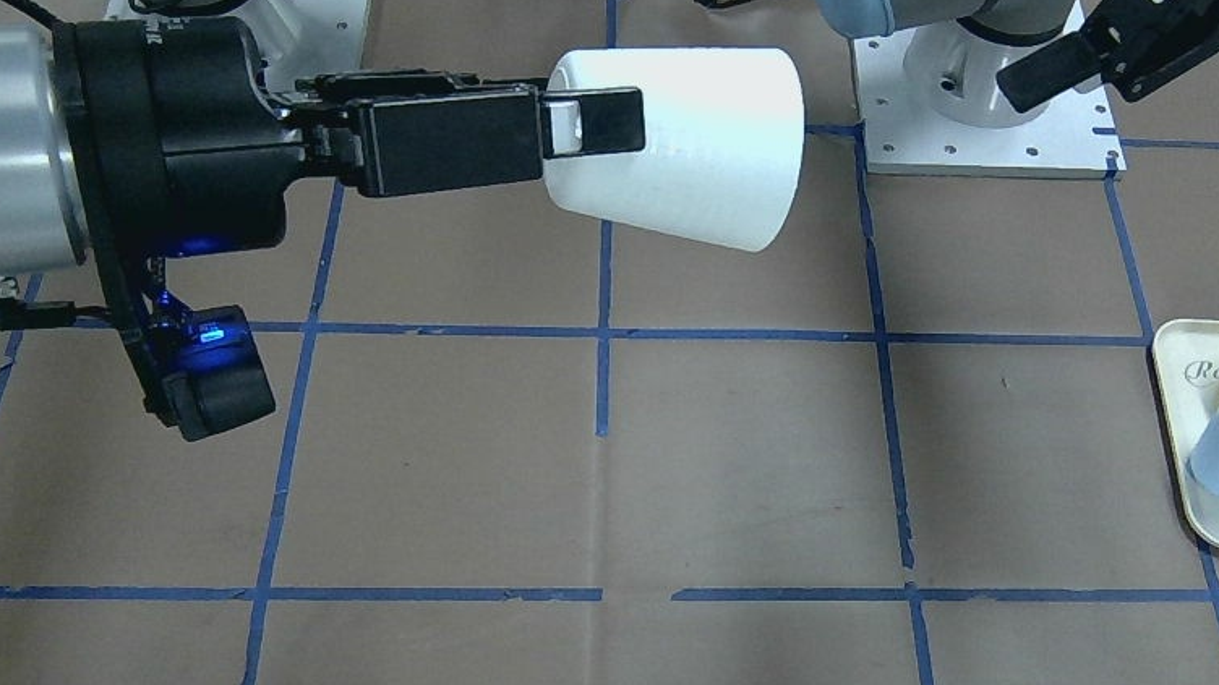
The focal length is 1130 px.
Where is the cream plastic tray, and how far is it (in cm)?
(1193, 360), 98.0 cm
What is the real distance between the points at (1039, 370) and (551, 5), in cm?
61.6
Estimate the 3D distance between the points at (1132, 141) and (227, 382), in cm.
98.2
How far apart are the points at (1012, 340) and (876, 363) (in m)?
0.126
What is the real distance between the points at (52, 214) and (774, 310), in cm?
71.0
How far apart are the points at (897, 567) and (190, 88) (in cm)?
65.3
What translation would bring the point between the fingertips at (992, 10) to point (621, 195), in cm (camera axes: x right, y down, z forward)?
-14.1, 7.4, -1.4
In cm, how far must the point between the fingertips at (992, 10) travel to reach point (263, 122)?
27.0
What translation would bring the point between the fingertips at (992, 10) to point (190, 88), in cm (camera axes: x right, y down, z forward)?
-26.6, 5.8, -9.4
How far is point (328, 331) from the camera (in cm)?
95.7
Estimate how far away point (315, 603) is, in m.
0.837
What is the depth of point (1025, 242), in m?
1.044
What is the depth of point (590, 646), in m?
0.832
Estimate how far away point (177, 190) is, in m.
0.343
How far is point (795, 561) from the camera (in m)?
0.871
